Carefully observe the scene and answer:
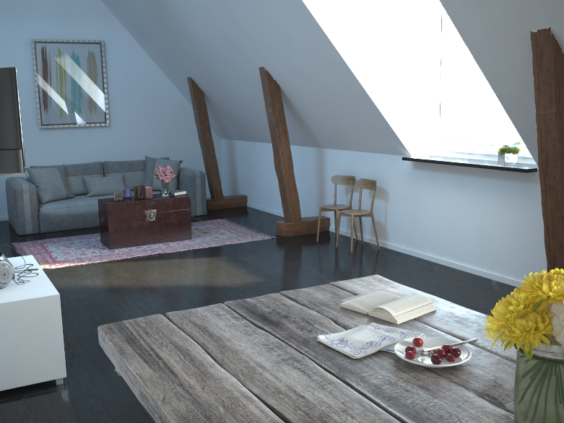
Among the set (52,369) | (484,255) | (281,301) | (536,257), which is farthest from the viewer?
(484,255)

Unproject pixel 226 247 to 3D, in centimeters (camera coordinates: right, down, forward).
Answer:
(-59, 38, 672)

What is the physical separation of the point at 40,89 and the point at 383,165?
4957mm

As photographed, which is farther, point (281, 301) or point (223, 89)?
point (223, 89)

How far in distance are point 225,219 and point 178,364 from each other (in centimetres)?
655

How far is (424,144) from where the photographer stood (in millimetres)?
6099

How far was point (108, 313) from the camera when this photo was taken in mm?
4649

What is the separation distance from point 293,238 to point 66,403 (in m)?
4.08

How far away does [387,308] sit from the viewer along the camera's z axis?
2.06m

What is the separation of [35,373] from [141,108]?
646 centimetres

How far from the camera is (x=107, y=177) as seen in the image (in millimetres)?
8457

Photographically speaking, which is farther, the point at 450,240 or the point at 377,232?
the point at 377,232

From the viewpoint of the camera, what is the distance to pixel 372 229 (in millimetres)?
6712

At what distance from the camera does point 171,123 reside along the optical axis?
9595mm

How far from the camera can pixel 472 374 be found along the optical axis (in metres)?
1.65

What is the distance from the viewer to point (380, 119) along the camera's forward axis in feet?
19.4

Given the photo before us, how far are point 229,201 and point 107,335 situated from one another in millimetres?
7256

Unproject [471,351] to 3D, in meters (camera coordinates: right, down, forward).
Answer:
(0.53, 0.39, 1.80)

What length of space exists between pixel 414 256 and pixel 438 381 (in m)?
4.61

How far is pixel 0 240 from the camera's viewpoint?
7.32 metres

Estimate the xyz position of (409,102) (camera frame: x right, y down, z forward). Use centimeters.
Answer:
(118, -101, 595)

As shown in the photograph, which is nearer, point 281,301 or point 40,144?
point 281,301

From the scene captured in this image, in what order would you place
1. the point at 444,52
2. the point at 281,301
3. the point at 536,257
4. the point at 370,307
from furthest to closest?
1. the point at 444,52
2. the point at 536,257
3. the point at 281,301
4. the point at 370,307
